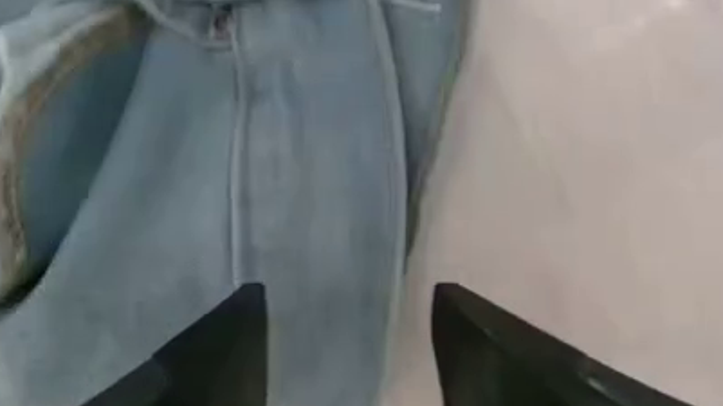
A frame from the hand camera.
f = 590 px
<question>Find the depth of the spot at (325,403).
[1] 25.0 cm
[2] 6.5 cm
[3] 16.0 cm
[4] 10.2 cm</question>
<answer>[3]</answer>
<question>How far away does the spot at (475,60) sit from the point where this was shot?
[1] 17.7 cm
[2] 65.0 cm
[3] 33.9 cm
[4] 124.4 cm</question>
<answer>[1]</answer>
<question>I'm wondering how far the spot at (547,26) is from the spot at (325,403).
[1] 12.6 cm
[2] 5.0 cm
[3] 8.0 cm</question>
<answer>[1]</answer>
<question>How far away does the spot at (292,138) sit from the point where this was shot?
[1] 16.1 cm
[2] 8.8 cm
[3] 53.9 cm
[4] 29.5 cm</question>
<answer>[1]</answer>
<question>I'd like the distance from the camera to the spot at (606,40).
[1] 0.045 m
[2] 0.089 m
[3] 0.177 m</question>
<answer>[3]</answer>
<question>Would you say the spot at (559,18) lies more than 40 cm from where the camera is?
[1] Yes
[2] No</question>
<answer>[2]</answer>
